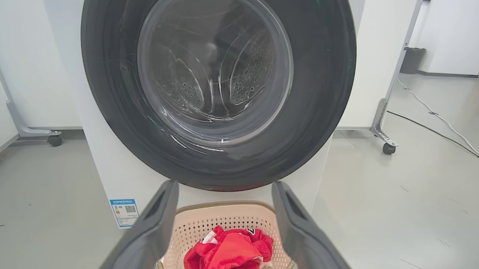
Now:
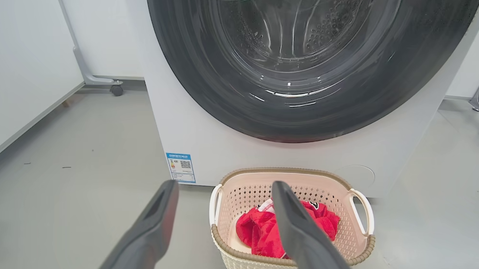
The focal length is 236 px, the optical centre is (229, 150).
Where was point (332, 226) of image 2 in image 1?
[267, 248]
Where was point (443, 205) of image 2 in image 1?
[357, 216]
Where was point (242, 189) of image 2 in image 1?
[186, 226]
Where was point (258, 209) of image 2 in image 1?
[202, 242]
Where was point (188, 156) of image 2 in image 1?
[132, 200]
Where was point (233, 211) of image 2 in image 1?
[180, 247]
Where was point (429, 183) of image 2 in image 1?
[345, 199]
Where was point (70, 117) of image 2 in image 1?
[2, 173]
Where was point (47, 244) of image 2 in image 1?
out of view
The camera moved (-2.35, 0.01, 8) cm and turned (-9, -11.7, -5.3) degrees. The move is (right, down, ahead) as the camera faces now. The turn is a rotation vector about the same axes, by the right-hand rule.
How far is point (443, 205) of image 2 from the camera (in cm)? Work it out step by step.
Same point in image 1: (357, 216)
Lens distortion: too large to triangulate
Depth by eye ≈ 61.5 cm
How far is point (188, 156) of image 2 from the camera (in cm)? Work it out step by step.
Same point in image 1: (132, 200)
Lens distortion: small
With the camera's turn undone = (132, 200) rotated by (9, 11.7, 5.3) degrees = (184, 154)
Disparity in x = 184 - 188 = -4 px, too small to triangulate
Depth by eye ≈ 59.9 cm
